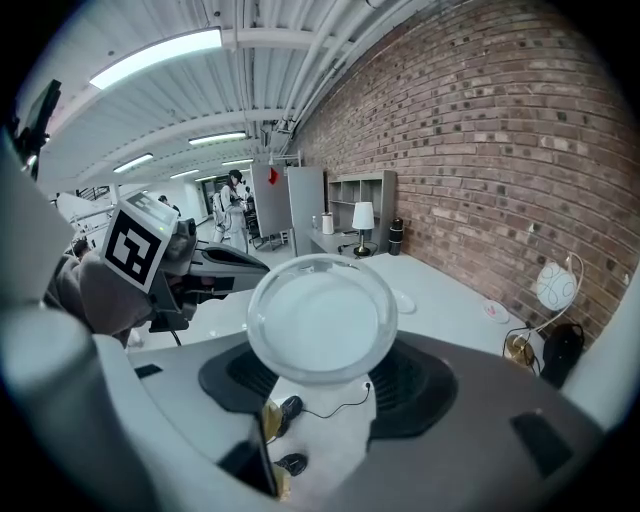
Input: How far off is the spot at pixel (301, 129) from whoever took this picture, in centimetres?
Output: 256
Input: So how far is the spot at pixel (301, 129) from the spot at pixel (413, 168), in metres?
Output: 2.86
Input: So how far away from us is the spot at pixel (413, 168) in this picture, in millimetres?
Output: 812
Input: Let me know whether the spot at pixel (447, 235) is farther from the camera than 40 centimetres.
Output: yes
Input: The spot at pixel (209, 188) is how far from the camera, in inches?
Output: 171
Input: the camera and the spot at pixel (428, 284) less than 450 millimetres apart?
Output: no
